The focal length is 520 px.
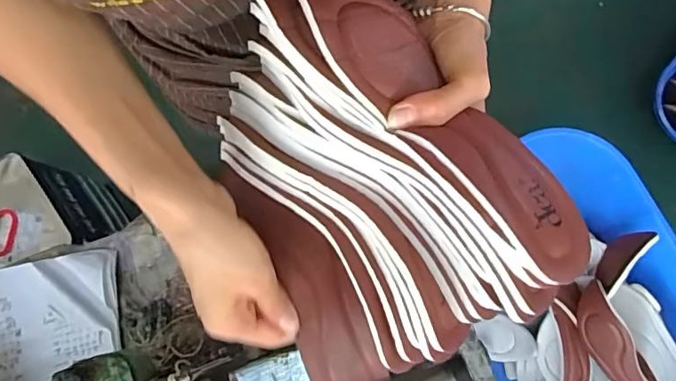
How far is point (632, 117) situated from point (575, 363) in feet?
3.249

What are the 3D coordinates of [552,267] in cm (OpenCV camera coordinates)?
(10.5, 3.7, 24.5)

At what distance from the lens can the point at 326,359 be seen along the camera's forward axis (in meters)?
0.363

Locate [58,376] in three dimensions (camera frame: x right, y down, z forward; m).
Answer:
(-0.198, 0.133, 0.391)

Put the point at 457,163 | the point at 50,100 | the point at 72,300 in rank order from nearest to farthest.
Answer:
the point at 457,163
the point at 50,100
the point at 72,300

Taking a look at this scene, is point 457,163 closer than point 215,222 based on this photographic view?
Yes

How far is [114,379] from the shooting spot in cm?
40.8

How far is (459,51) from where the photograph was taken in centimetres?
30.2

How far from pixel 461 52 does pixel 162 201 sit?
0.197 m

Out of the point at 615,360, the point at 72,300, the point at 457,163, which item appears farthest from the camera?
the point at 615,360

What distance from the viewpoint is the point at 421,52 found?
0.306 m

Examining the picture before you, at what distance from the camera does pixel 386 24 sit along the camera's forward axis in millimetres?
303

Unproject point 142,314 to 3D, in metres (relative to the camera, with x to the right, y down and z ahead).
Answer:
(-0.222, 0.142, 0.621)

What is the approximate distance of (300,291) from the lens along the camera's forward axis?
37.2cm

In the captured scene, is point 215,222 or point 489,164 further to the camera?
point 215,222

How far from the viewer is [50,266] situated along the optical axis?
639mm

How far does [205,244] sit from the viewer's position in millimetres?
315

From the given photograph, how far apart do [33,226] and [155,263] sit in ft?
1.766

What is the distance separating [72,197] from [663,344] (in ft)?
3.760

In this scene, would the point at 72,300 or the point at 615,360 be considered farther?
the point at 615,360

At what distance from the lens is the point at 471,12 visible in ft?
1.034

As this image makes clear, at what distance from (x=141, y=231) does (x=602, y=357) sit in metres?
0.660

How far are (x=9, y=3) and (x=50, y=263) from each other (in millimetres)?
410
